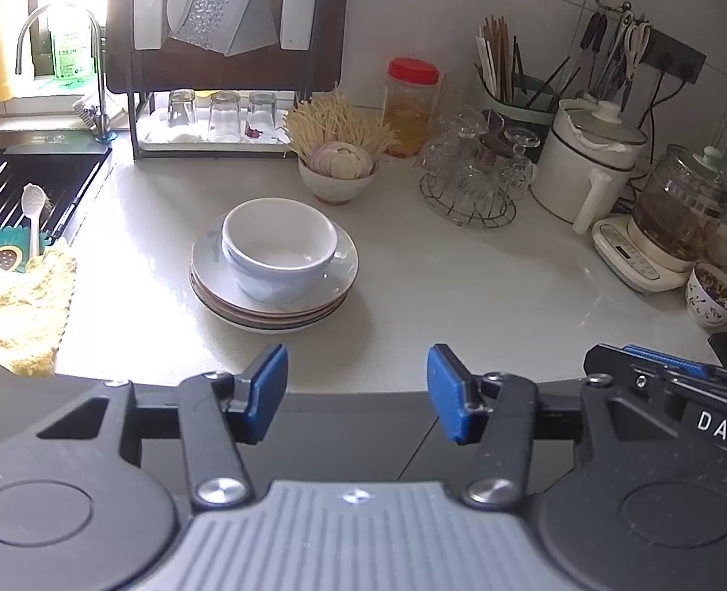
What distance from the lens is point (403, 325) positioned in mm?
534

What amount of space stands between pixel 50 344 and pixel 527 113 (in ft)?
2.725

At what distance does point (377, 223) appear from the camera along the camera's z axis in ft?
2.174

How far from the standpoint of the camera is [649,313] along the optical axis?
631mm

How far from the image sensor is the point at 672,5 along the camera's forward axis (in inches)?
27.85

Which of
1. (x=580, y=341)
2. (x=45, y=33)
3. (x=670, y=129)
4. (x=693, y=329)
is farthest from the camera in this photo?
(x=670, y=129)

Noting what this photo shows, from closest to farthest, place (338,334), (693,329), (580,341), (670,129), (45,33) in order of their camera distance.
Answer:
(338,334), (580,341), (693,329), (45,33), (670,129)

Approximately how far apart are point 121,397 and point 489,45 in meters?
0.792

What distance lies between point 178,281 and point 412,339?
0.282m

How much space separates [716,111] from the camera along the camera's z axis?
0.916 meters

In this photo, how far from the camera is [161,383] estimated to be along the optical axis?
419mm

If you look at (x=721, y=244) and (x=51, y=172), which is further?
(x=721, y=244)

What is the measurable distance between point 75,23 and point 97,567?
0.981 metres

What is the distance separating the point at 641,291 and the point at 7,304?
89.4 centimetres

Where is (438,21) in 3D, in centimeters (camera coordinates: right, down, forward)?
(14.0, -50.1, 73.3)

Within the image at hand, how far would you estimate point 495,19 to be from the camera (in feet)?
2.231

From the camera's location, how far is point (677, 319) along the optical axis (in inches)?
24.83

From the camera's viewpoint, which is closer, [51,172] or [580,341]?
[580,341]

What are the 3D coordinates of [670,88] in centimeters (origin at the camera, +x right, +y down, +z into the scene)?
(76.3, -48.6, 86.2)

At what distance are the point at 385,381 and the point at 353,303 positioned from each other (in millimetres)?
113

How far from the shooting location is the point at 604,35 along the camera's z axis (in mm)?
717

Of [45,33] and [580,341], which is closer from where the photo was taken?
[580,341]

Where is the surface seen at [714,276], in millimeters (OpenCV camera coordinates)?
(629, -14, 649)
